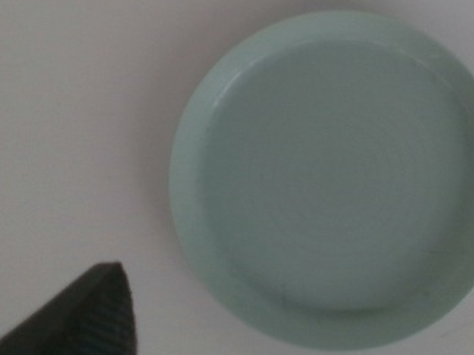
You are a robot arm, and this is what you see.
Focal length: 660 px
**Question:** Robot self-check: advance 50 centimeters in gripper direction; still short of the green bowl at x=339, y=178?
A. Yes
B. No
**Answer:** B.

